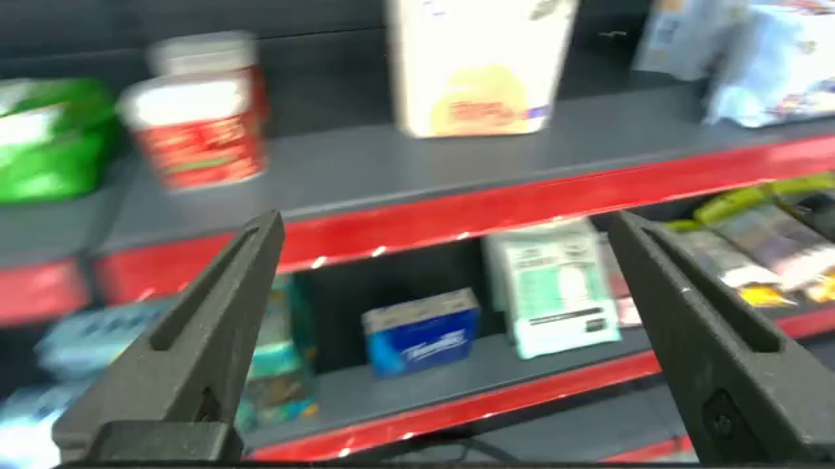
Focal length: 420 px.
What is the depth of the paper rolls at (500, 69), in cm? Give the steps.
True size ≈ 17.1 cm
Edge pixels: (392, 69), (562, 69)
Size in pixels = 562 - 392 = 170 px
Distance = focal length * true size / size in pixels = 420 * 17.1 / 170 = 42.2 cm
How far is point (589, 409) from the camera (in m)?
1.052
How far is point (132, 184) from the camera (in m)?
0.405
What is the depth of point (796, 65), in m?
0.402
